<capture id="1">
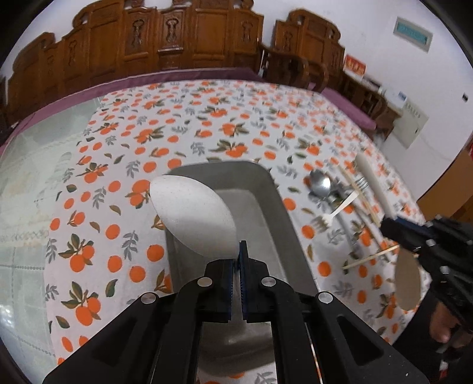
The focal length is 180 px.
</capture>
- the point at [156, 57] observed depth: 77 cm
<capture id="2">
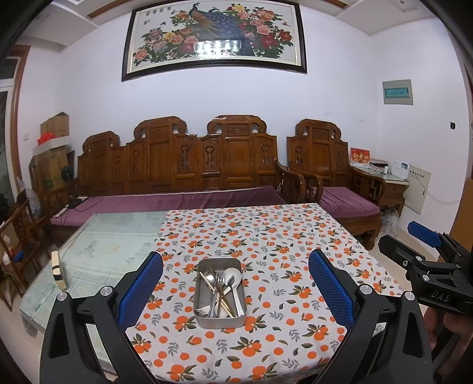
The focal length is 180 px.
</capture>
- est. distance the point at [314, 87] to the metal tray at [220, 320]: 194 cm
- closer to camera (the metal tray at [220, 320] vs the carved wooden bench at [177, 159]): the metal tray
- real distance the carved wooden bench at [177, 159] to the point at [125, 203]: 60 cm
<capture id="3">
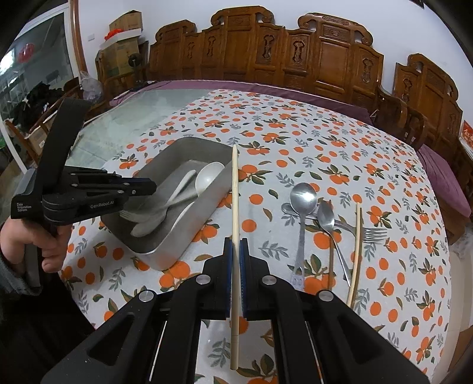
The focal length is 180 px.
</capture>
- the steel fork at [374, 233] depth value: 22 cm
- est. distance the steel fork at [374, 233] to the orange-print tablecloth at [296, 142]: 26 cm
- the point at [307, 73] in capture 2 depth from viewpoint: 137 cm
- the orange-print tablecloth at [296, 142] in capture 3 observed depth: 38 cm
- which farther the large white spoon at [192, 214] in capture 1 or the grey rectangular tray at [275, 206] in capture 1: the grey rectangular tray
